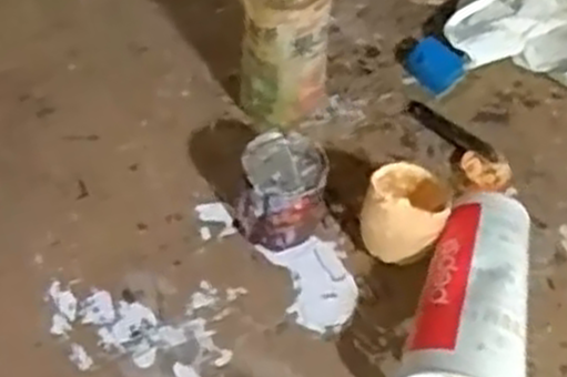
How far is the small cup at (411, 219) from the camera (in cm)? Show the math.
Edges: (405, 161), (405, 264)
Real size ~ 7.7 cm
Size in pixels = 264 - 161 = 103 px
Focal length ~ 890 px
Depth = focal length * real size / size in pixels = 890 * 7.7 / 103 = 66.5 cm
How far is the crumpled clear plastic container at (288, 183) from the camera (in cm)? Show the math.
Edges: (280, 131), (280, 251)
Real size ~ 9.2 cm
Size in pixels = 251 - 131 = 120 px
Depth = focal length * real size / size in pixels = 890 * 9.2 / 120 = 68.2 cm
